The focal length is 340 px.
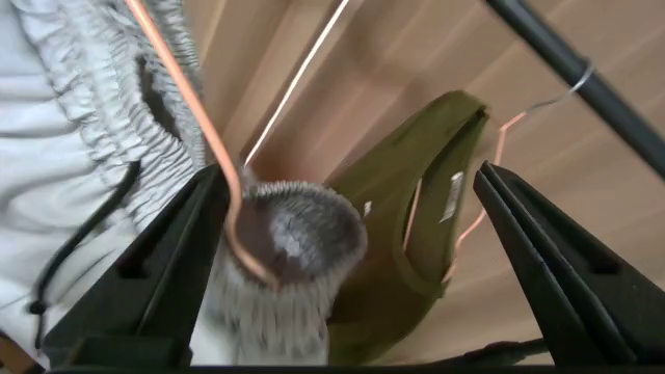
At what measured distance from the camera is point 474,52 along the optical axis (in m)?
0.539

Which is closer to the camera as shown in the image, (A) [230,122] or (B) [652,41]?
(B) [652,41]

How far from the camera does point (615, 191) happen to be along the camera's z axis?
57.3cm

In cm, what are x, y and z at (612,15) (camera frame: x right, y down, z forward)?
(37.5, -22.8, 43.8)

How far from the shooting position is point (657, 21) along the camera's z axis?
0.422 metres

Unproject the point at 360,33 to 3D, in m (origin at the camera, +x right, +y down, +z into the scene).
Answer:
(0.056, -0.276, 0.601)

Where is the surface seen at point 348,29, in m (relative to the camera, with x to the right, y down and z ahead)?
(0.036, -0.285, 0.604)

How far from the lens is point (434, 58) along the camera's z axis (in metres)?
0.574

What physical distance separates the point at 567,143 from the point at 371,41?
380 millimetres

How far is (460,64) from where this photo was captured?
0.561 m

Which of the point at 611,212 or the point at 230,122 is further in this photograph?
the point at 230,122

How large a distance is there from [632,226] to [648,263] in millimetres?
101

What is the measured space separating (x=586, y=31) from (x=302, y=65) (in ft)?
1.551

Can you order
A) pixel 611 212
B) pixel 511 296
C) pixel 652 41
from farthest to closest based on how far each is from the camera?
pixel 511 296 → pixel 611 212 → pixel 652 41

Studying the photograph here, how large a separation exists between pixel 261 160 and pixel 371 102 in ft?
1.247

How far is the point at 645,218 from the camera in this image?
583mm

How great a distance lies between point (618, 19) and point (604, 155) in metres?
0.214

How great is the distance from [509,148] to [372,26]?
0.329 meters

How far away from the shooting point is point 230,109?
85.4cm

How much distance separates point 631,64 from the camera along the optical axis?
1.498 feet

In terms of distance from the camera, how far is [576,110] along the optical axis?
1.724ft

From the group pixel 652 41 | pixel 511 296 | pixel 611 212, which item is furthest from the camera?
pixel 511 296
